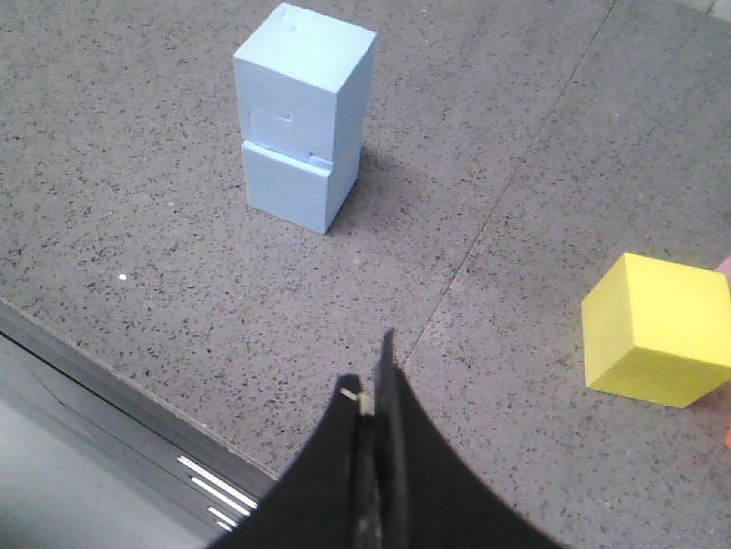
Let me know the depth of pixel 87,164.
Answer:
39.9 centimeters
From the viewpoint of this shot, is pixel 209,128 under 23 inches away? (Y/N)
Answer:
Y
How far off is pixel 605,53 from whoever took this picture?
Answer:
54.5 centimeters
